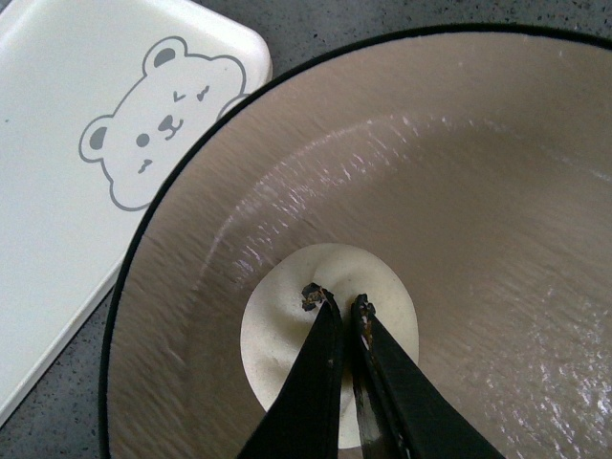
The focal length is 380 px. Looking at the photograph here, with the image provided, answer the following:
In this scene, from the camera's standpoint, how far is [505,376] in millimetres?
121

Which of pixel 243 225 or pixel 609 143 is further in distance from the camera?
pixel 243 225

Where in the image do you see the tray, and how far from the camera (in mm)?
(56,239), 236 mm

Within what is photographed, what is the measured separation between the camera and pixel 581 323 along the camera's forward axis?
4.71 inches

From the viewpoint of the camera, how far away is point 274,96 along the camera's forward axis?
15.4 centimetres

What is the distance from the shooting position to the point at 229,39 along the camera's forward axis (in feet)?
0.77

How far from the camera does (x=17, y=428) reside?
20.6 centimetres

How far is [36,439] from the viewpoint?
0.20m

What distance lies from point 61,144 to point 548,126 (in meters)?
0.29

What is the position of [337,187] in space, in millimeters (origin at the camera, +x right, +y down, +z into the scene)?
(13, -19, 158)

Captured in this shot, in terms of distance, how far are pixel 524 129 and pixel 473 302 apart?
0.212 ft

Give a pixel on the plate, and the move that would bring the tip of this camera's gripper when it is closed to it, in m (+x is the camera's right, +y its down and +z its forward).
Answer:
(479, 190), offset (0.055, -0.038, 0.039)

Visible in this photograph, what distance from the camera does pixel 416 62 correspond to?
140 mm

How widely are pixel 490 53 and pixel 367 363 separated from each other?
0.381 ft

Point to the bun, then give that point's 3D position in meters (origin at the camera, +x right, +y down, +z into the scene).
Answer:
[287,336], at (-0.005, 0.026, 0.098)

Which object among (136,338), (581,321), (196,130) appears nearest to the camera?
(581,321)

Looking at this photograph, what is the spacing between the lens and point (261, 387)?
9.9 centimetres

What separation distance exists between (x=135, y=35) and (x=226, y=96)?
107 millimetres

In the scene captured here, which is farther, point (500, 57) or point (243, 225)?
point (243, 225)

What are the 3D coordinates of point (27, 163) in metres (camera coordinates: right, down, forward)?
(-0.200, -0.052, 0.272)
